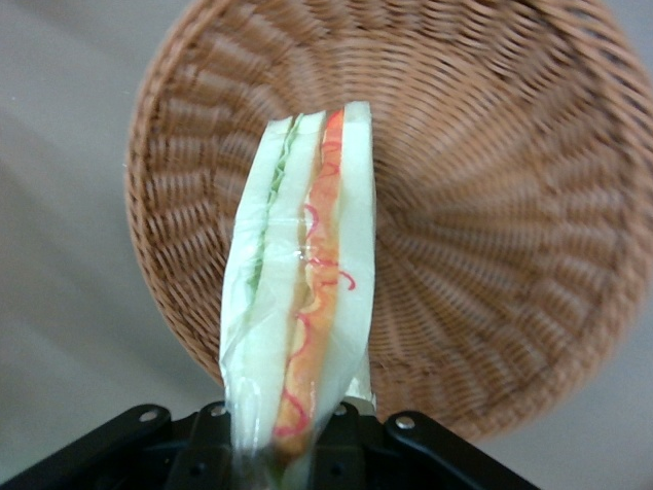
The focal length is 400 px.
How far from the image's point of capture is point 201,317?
278 millimetres

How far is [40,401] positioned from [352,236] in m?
0.441

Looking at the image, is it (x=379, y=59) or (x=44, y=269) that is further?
(x=44, y=269)

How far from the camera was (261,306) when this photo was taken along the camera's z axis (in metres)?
0.126

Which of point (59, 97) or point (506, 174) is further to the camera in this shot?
point (59, 97)

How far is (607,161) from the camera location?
0.619 ft

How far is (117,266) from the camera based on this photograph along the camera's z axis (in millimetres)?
338

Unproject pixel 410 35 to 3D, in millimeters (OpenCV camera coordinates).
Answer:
(47, -117, 223)

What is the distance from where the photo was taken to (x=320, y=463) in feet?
0.289

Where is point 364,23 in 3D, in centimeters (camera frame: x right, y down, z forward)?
(2.1, -12.4, 22.4)

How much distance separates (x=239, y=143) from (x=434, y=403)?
0.703 feet

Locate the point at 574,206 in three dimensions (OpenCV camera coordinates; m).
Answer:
(0.134, -0.021, 0.214)

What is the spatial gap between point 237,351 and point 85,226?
0.281 m

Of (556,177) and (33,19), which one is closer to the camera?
(556,177)

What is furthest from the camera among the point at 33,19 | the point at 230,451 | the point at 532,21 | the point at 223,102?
the point at 33,19

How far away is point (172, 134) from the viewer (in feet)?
0.805

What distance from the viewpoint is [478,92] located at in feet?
0.732

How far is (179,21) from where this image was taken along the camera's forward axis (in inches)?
8.20

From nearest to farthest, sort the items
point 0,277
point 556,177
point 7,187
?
point 556,177 → point 7,187 → point 0,277

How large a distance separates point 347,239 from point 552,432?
253 millimetres

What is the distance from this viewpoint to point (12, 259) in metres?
0.365

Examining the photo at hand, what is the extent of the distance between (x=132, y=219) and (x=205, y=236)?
0.049 metres
